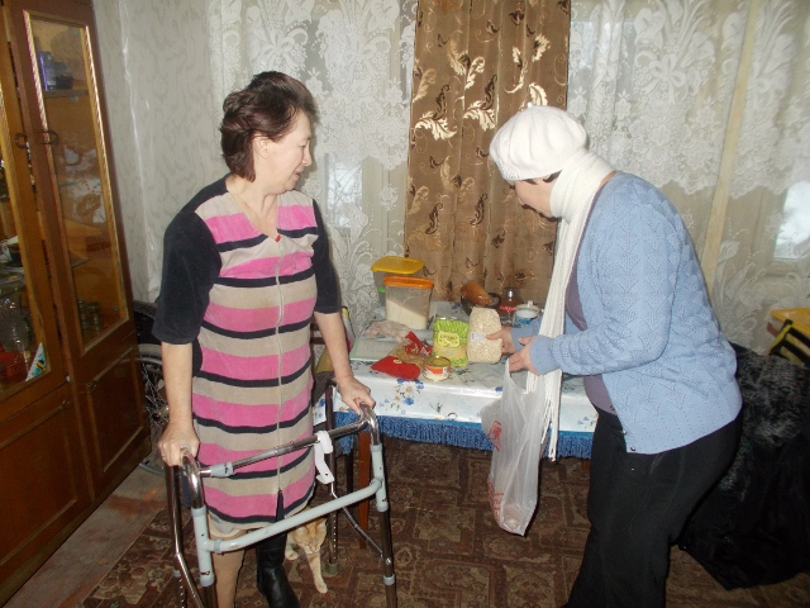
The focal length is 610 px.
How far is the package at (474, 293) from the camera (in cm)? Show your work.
Edge pixels: (461, 286), (492, 302)
Real span ≈ 14.2 cm
Span in pixels = √((492 − 461)² + (302 − 286)²) = 35 px
Distance from the camera = focal length × real span / span in pixels = 610 × 14.2 / 35 = 247.5 cm
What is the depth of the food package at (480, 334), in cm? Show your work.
Edge pixels: (486, 307), (483, 363)
Real span ≈ 19.1 cm
Span in pixels = √((486 − 483)² + (363 − 307)²) = 56 px
Distance from the camera = focal length × real span / span in pixels = 610 × 19.1 / 56 = 208.1 cm
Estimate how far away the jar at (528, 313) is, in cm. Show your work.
Edge pixels: (513, 313), (540, 313)
Real span ≈ 10.5 cm
Span in pixels = 540 − 513 = 27 px
Distance from the camera = focal length × real span / span in pixels = 610 × 10.5 / 27 = 237.2 cm
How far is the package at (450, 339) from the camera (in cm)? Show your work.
Edge pixels: (452, 318), (453, 367)
Real span ≈ 16.9 cm
Span in pixels = √((453 − 452)² + (367 − 318)²) = 49 px
Distance from the camera = focal length × real span / span in pixels = 610 × 16.9 / 49 = 210.4 cm
